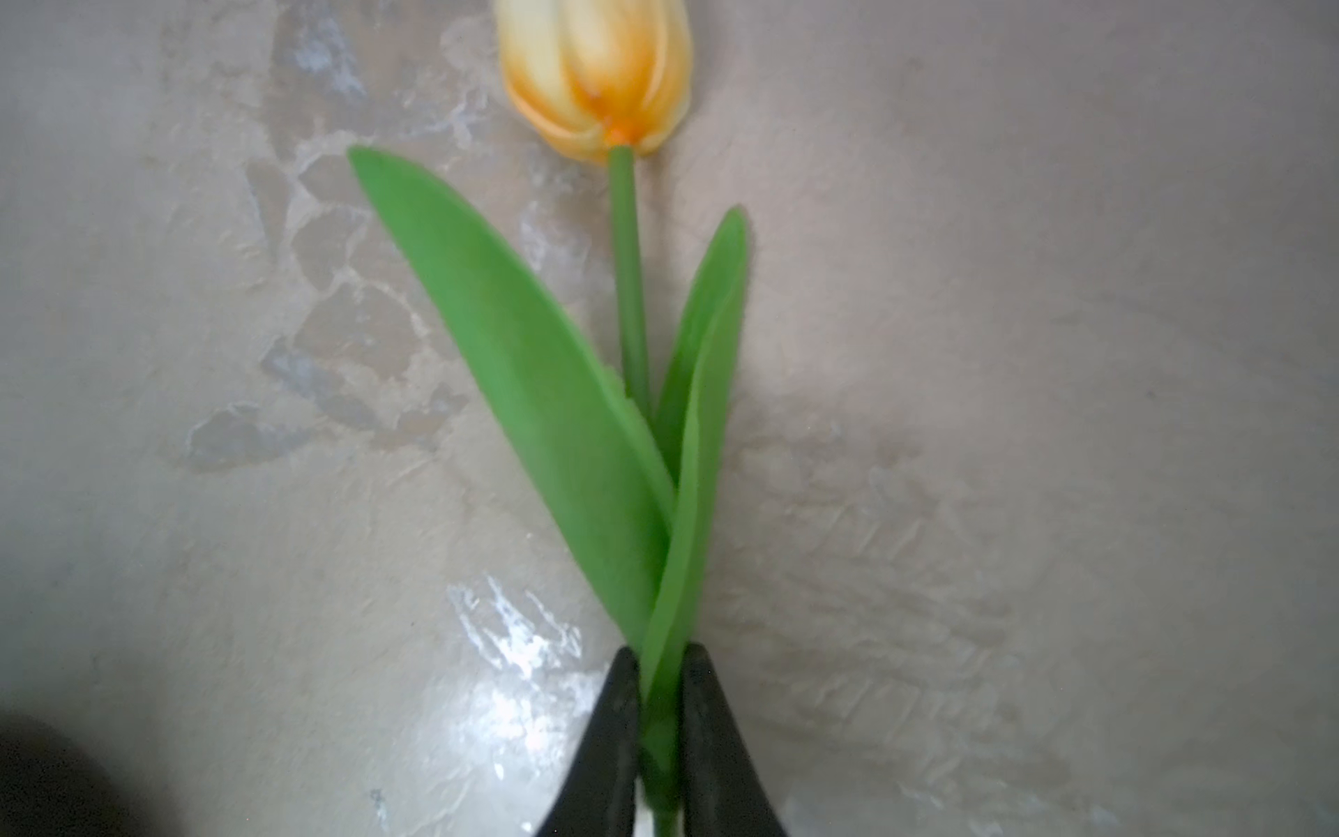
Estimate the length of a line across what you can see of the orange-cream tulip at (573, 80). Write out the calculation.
True size ≈ 3.7 cm
Edges: (505, 80), (690, 80)
Size in the image = 690 − 505 = 185 px
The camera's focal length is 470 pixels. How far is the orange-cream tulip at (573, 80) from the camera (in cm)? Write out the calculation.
Depth = focal length × true size / size in the image = 470 × 3.7 / 185 = 9.4 cm
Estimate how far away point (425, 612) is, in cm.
10.5
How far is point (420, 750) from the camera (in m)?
0.10
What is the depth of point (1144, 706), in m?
0.09
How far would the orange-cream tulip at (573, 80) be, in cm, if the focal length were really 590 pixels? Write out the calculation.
Depth = focal length × true size / size in the image = 590 × 3.7 / 185 = 11.8 cm
